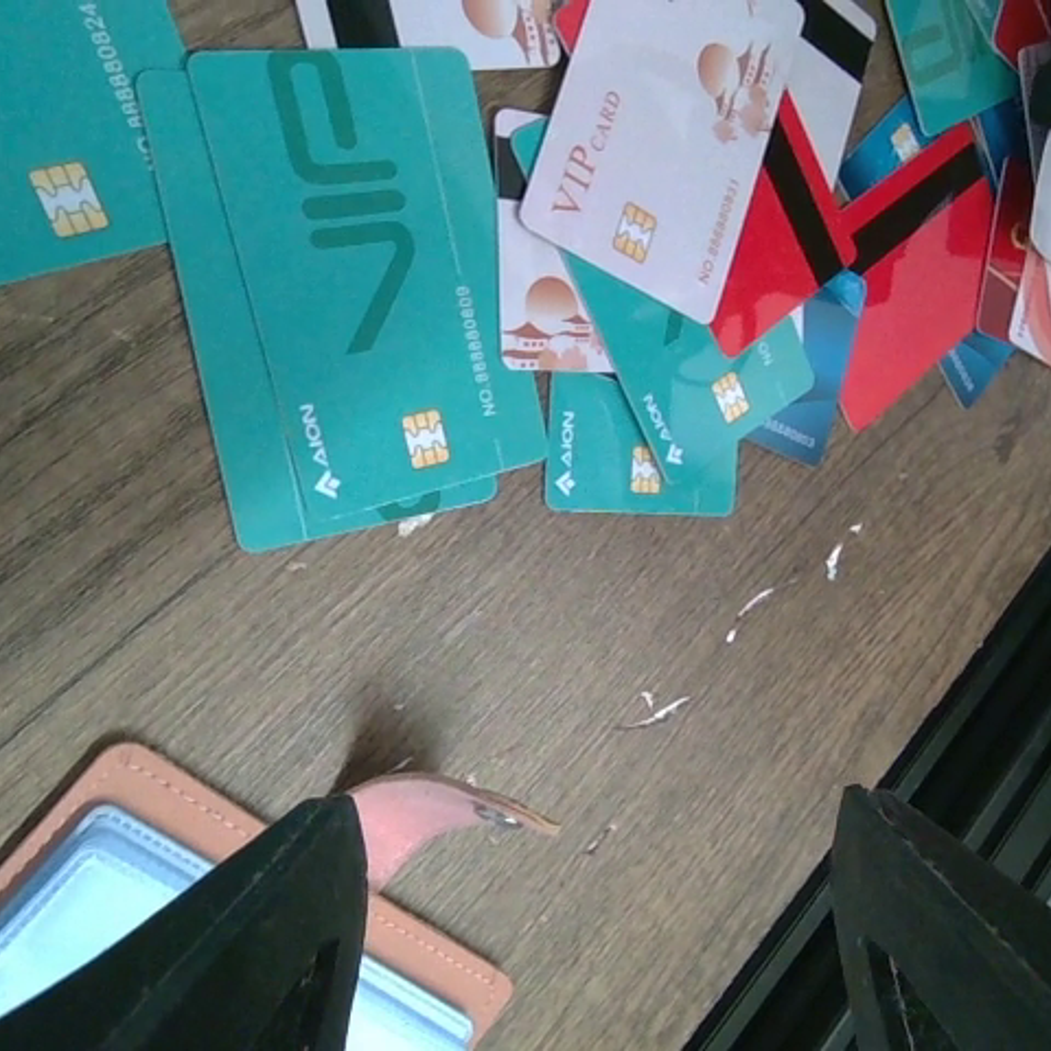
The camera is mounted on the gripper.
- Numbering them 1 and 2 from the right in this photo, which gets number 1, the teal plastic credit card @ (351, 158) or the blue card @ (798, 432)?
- The blue card.
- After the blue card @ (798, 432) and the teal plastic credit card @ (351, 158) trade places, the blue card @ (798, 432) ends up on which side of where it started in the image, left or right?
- Left.
